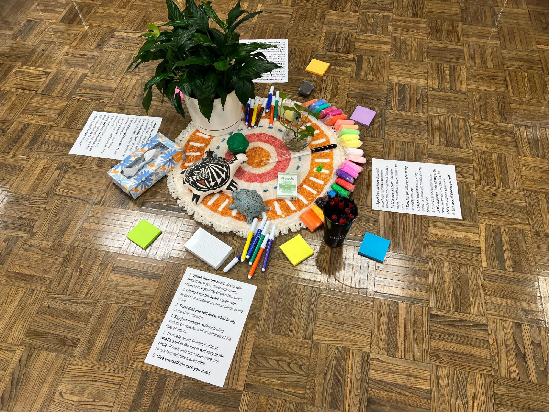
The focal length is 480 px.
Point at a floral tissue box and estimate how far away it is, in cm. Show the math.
Pixel: (146, 165)
Opposite edges: (117, 185), (176, 144)
Apparent size = √((176 − 117)² + (185 − 144)²) = 72 px
Real size ≈ 22.0 cm
Depth = focal length × real size / apparent size = 480 × 22.0 / 72 = 146.7 cm
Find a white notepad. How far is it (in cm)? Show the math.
Pixel: (208, 248)
Opposite edges: (190, 238), (226, 257)
Apparent size = √((226 − 190)² + (257 − 238)²) = 41 px
Real size ≈ 11.7 cm
Depth = focal length × real size / apparent size = 480 × 11.7 / 41 = 137.0 cm
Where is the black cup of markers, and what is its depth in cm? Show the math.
Pixel: (338, 219)
Opposite edges: (331, 247), (343, 196)
Apparent size = √((343 − 331)² + (247 − 196)²) = 52 px
Real size ≈ 13.7 cm
Depth = focal length × real size / apparent size = 480 × 13.7 / 52 = 126.5 cm
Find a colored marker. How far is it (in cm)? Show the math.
Pixel: (269, 247)
Opposite edges: (263, 271), (274, 224)
Apparent size = √((274 − 263)² + (271 − 224)²) = 48 px
Real size ≈ 13.6 cm
Depth = focal length × real size / apparent size = 480 × 13.6 / 48 = 136.0 cm
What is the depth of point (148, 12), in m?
2.003
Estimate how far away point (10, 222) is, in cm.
144.6
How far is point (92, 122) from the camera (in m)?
1.650
